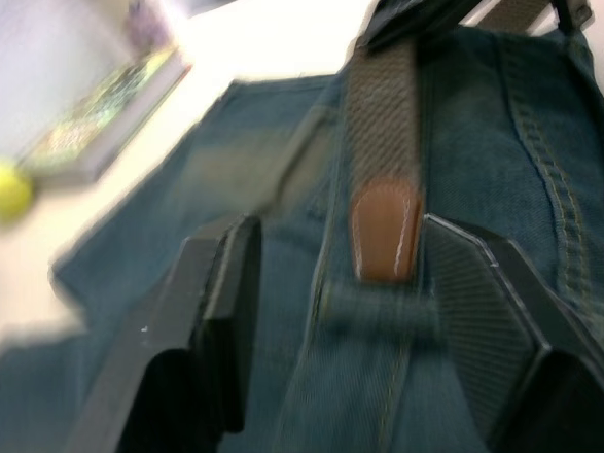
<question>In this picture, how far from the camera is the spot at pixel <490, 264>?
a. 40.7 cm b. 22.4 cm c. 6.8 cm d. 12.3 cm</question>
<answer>c.</answer>
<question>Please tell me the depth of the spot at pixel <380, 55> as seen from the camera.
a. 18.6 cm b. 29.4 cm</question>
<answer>a.</answer>
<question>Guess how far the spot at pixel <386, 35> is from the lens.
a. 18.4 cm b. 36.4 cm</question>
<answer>a.</answer>
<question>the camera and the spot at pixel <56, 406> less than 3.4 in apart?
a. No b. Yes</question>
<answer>a.</answer>
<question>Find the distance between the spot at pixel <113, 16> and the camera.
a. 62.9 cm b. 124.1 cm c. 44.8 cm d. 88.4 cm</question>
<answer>a.</answer>
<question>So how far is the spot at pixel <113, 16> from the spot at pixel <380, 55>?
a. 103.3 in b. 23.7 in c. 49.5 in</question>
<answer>b.</answer>
